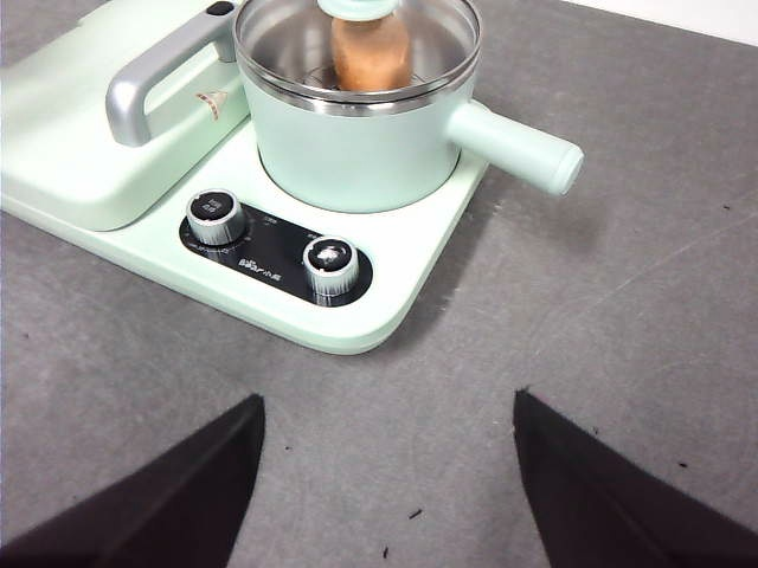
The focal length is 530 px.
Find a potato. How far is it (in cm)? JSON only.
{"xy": [368, 51], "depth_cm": 33.5}
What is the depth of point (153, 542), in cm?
7.6
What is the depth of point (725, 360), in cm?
36.8
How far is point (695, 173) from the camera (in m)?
0.480
